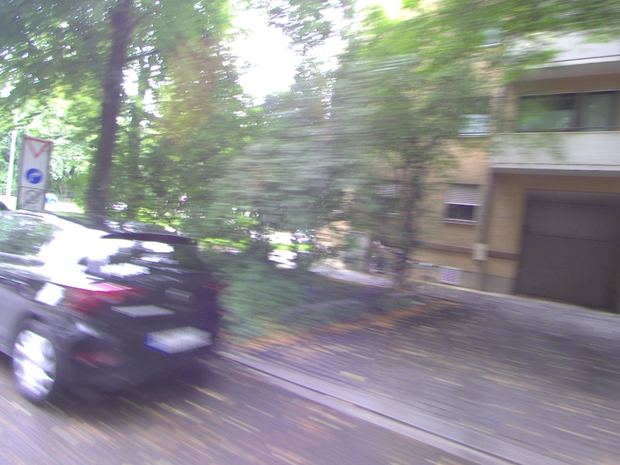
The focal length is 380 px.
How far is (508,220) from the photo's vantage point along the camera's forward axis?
12.0 meters

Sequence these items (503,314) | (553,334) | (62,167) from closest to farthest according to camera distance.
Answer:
1. (553,334)
2. (503,314)
3. (62,167)

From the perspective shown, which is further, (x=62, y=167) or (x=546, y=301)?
(x=62, y=167)

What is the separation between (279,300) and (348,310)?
3.98 feet

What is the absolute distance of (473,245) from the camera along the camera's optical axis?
12.5 metres

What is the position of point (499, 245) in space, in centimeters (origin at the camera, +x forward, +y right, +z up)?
(1212, 593, -40)

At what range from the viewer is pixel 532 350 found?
6.00 metres

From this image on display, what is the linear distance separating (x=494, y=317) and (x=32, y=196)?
11.9 meters

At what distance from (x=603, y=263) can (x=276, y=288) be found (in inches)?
506

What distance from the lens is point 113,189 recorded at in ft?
34.3

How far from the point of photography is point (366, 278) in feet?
40.8

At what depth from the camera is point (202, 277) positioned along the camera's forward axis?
3.58 m

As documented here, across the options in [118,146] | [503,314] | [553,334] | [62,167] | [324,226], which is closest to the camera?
[324,226]

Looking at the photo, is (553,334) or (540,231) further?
(540,231)

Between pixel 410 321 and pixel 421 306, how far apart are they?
4.96ft

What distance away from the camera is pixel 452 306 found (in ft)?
29.3

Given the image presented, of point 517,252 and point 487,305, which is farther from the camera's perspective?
point 517,252

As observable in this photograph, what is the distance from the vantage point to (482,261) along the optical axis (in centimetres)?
1222

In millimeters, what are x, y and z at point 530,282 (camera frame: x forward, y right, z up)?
(14486, 8254, -1814)

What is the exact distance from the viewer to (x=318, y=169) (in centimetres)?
460

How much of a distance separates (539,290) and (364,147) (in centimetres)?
1326

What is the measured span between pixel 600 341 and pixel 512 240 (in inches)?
207

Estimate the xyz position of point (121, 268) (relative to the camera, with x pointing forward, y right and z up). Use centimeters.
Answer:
(294, -147, -27)
